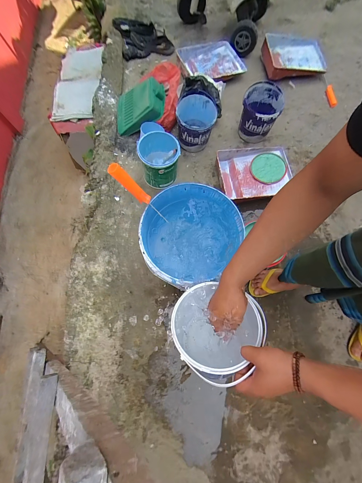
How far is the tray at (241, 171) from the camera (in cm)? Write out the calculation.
Opposite edges: (218, 173), (292, 173)
Real size ~ 37.0 cm
Size in pixels = 292 - 218 = 74 px
Focal length ~ 200 px
Distance = focal length * real size / size in pixels = 200 * 37.0 / 74 = 100.0 cm
